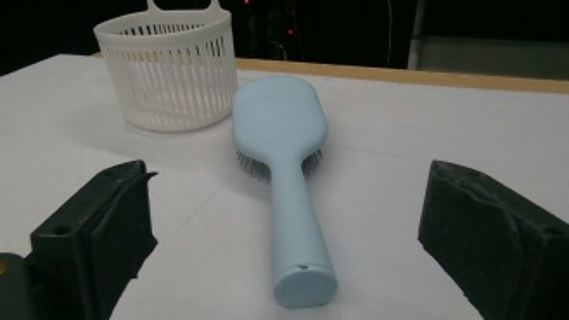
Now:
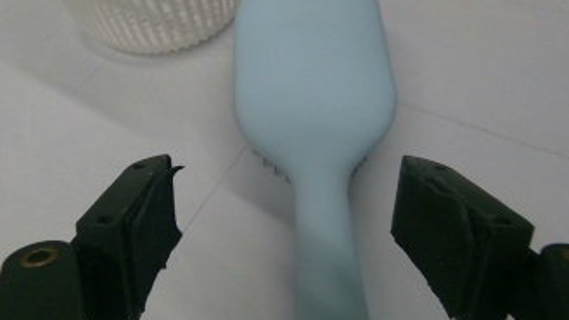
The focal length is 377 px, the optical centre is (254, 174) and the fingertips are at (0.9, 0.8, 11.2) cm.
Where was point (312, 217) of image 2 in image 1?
[281, 176]
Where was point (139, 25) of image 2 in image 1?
[166, 118]
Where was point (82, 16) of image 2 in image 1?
[129, 115]
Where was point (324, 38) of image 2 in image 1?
[284, 103]
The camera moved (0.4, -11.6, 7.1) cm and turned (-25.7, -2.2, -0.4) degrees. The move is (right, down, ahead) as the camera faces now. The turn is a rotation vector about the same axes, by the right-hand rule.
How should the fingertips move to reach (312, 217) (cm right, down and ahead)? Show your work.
In image 1: (281, 176)
Lens distortion: small
Corrected for the turn = (281, 176) rotated by (25.7, 2.2, 0.4) degrees = (300, -5)
Disparity in y = -5 - 217 = -222 px
Pixels from centre = -5 - 174 = -179 px
Depth = (focal length * move down - pixels from centre * move ahead) / disparity = (377 * (-11.6) - (-179) * 7.1) / (-222) = (-4373.2 - (-1270.9)) / (-222) = -3102.3 / (-222) = 14.0 cm
Right of the camera = (x - centre x) * depth / focal length = (312 - 254) * 14.0 / 377 = 2.2 cm
Down from the camera = (y - centre y) * depth / focal length = (217 - 174) * 14.0 / 377 = 1.6 cm
From the fingertips = (right, down, depth) - fingertips = (2.2, 1.6, 14.0) - (0.9, 0.8, 11.2) = (1.3, 0.8, 2.8) cm
If I closed now, would that point be between the fingertips? no
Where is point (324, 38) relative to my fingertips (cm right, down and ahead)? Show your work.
In image 1: (284, 103)
Lens distortion: small
Corrected for the turn = (284, 103) rotated by (25.7, 2.2, 0.4) degrees = (308, -104)
Disparity in y = -104 - 38 = -142 px
Pixels from centre = -104 - 174 = -278 px
Depth = (focal length * move down - pixels from centre * move ahead) / disparity = (377 * (-11.6) - (-278) * 7.1) / (-142) = (-4373.2 - (-1973.8)) / (-142) = -2399.4 / (-142) = 16.9 cm
Right of the camera = (x - centre x) * depth / focal length = (324 - 254) * 16.9 / 377 = 3.1 cm
Down from the camera = (y - centre y) * depth / focal length = (38 - 174) * 16.9 / 377 = -6.1 cm
From the fingertips = (right, down, depth) - fingertips = (3.1, -6.1, 16.9) - (0.9, 0.8, 11.2) = (2.2, -6.9, 5.7) cm
If I closed now, would that point be between the fingertips? no
